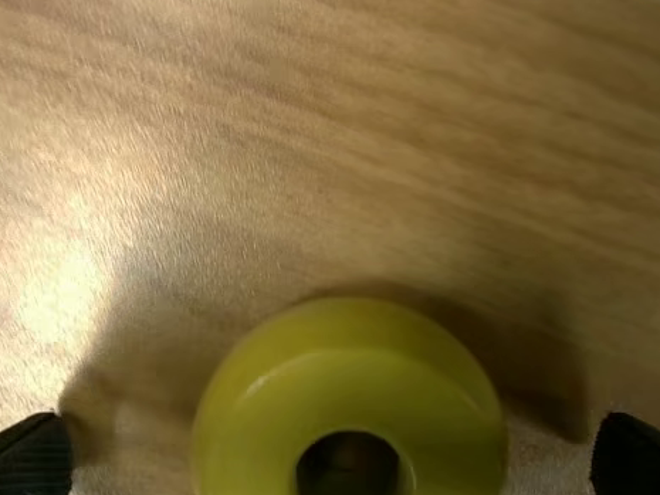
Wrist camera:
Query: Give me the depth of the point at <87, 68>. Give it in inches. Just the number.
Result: 3
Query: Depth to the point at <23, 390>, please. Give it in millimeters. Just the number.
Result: 94
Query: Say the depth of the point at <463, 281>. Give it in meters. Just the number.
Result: 0.09
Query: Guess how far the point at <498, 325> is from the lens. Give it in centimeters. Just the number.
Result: 9
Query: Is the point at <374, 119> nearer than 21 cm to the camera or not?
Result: yes
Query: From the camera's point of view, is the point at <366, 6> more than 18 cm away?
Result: no
